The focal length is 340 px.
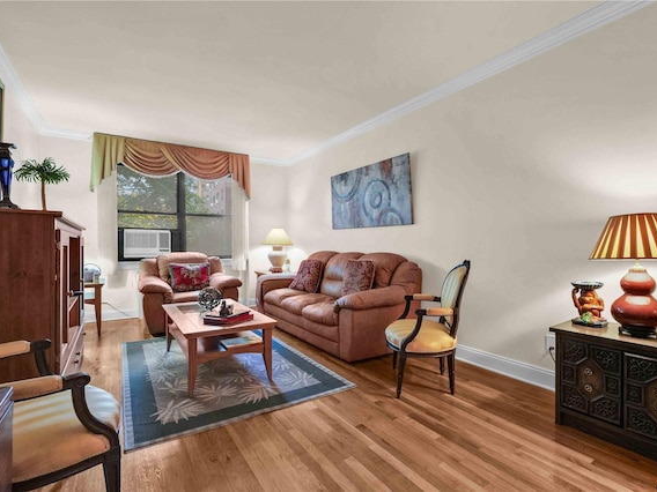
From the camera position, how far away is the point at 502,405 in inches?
89.0

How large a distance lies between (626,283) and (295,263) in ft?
14.8

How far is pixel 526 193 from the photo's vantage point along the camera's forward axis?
8.66 feet

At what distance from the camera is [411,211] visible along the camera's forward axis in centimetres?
360

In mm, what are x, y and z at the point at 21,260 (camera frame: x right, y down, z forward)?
(-1558, 73, 1721)

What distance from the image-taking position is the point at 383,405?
2.26 m

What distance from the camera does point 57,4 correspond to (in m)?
2.11

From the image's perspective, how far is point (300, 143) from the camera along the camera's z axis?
500 centimetres

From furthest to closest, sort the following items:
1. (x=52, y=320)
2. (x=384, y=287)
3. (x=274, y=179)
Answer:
(x=274, y=179), (x=384, y=287), (x=52, y=320)

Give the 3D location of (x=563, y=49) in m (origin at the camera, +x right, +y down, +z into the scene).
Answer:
(1.66, -1.39, 2.39)

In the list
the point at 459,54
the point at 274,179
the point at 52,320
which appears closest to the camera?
the point at 52,320

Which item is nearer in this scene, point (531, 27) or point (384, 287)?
point (531, 27)

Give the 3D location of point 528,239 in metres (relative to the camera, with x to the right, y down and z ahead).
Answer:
(1.56, -0.05, 2.64)

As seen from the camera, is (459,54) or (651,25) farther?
(459,54)

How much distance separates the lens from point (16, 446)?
1117mm

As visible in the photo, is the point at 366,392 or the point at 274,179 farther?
the point at 274,179

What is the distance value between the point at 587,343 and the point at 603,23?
2031mm

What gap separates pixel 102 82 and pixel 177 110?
0.75 m

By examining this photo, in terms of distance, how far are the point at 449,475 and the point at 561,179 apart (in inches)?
82.3

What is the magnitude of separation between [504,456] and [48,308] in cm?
248

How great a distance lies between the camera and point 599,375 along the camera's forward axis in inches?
74.3

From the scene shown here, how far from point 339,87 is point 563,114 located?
185cm

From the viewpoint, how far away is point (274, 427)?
6.57ft
